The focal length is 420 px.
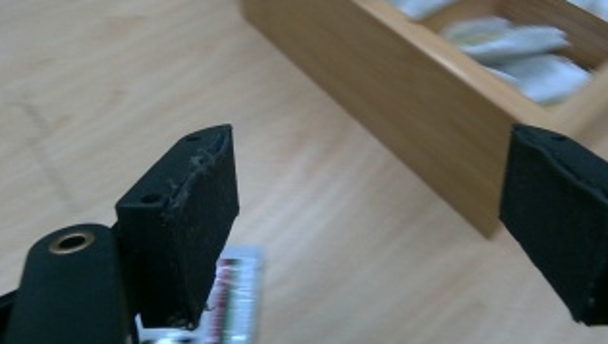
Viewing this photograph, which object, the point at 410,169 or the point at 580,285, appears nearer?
the point at 580,285

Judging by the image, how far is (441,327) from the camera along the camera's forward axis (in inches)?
6.91

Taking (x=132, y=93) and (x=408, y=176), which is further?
(x=132, y=93)

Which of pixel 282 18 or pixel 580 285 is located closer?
pixel 580 285

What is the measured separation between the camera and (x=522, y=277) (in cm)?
18.6

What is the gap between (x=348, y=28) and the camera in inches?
8.07

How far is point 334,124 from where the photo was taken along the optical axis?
0.792 ft

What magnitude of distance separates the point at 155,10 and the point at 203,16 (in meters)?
0.037

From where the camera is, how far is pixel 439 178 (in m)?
0.203

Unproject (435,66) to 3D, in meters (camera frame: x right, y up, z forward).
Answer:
(0.054, 0.043, 0.168)

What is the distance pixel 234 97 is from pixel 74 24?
5.64 inches

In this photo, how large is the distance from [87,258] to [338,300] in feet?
0.448

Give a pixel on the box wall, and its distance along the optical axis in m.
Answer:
(396,78), 0.192 m

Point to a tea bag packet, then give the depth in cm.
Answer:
(213, 339), 17.8 cm

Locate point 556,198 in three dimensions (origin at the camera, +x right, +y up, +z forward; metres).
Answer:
(0.045, -0.005, 0.070)

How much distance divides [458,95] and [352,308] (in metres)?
0.101

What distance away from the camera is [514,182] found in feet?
0.277

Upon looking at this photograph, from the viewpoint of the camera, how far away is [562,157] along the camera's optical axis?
7.1 cm

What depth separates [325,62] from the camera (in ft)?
0.789
